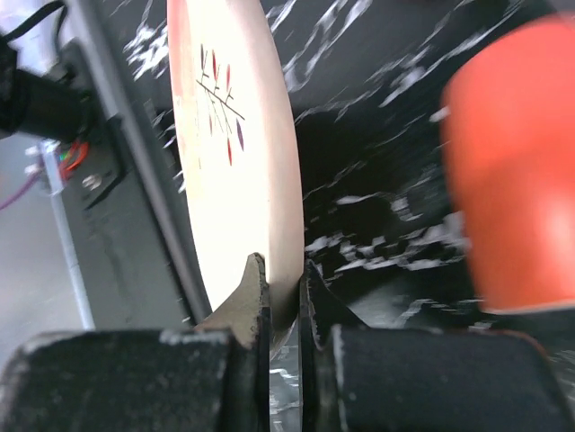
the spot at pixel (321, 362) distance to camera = 1.8 inches.
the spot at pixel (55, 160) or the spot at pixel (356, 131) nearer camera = The spot at pixel (356, 131).
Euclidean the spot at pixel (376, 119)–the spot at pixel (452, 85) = 2.8 inches.
